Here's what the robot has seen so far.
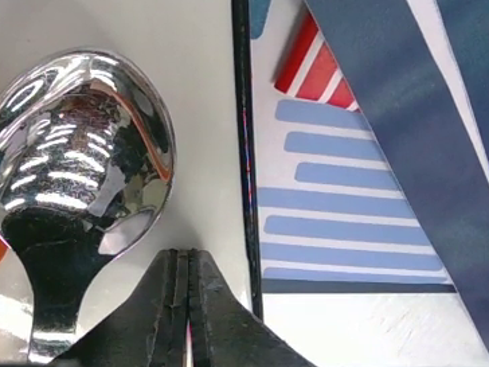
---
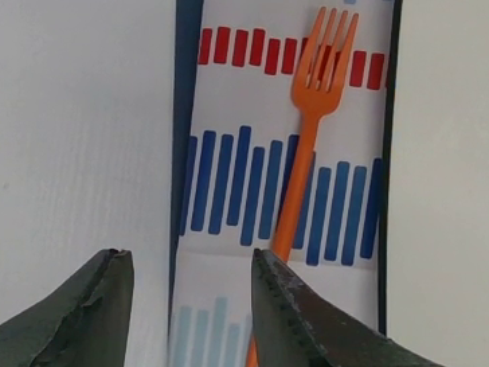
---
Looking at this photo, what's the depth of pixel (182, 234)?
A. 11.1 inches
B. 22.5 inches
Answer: A
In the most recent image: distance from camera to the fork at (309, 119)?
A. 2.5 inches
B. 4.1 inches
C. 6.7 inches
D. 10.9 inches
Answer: D
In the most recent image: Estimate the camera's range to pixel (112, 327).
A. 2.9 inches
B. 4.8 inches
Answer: B
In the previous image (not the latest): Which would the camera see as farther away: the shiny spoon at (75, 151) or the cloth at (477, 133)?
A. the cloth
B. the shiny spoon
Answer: A
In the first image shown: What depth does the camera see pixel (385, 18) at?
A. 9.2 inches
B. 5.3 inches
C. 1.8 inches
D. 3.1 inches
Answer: B
